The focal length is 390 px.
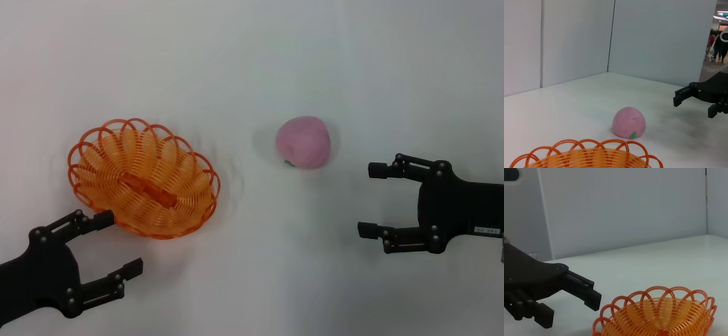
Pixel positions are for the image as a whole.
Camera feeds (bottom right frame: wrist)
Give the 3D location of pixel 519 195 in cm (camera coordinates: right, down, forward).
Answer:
(-26.4, -15.5, 112.0)

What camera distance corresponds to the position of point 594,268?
2.555 ft

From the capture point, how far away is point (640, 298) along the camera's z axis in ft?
1.91

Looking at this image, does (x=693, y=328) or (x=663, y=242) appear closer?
(x=693, y=328)

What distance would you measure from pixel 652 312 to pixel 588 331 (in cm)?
9.5

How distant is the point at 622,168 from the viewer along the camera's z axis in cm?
90.4

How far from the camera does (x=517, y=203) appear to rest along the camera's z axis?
44.28 inches

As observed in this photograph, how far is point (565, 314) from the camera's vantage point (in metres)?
0.55

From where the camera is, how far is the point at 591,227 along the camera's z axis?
0.91 metres

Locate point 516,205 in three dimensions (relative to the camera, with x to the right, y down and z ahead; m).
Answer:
(-0.275, -0.127, 1.127)

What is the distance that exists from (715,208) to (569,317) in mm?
547

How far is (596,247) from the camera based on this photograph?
92.2 cm

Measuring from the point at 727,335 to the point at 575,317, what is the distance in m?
0.21

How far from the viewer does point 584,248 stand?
0.91 m

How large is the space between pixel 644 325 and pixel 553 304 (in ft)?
0.69

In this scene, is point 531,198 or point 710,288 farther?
point 531,198

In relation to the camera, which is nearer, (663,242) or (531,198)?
(663,242)

